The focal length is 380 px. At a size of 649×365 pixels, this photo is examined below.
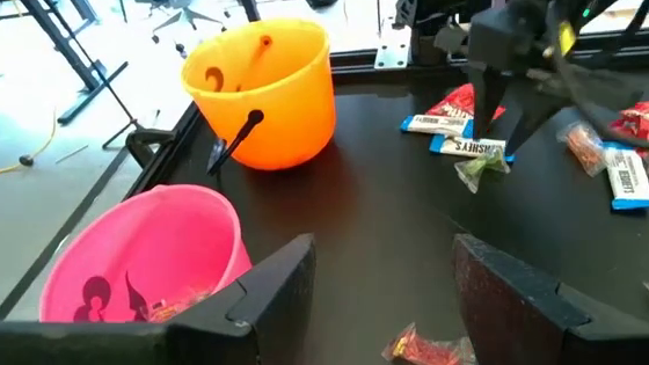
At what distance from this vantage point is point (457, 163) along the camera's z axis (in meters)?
0.430

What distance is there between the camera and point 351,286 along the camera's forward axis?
0.354m

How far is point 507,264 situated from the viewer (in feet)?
0.274

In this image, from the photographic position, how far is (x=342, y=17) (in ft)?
8.914

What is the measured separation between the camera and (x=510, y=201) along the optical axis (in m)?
0.383

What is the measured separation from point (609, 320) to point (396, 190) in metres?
0.370

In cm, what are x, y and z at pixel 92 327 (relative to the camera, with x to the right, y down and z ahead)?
(-2.3, 1.4, 3.8)

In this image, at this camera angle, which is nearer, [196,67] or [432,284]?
[432,284]

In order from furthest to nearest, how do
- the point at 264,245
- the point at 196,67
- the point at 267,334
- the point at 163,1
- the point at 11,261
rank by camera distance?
the point at 163,1 > the point at 11,261 > the point at 196,67 > the point at 264,245 > the point at 267,334

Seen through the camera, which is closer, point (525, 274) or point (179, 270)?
point (525, 274)

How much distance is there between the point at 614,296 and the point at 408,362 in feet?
0.596

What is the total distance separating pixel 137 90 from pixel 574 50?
272.7cm

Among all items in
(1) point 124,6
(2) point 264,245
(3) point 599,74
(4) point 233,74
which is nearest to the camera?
(3) point 599,74

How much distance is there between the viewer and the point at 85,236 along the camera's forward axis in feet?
1.005

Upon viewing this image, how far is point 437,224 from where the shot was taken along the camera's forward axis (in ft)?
1.255

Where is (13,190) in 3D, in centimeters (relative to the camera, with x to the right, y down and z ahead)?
(-169.2, 4.6, 210.2)

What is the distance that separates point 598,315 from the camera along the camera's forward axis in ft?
0.196

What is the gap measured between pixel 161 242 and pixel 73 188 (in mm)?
2032

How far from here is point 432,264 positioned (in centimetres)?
35.2

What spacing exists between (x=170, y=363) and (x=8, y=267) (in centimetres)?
219.4

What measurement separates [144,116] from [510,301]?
103.22 inches

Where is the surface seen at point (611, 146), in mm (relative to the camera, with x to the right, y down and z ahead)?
(313, -39, 393)
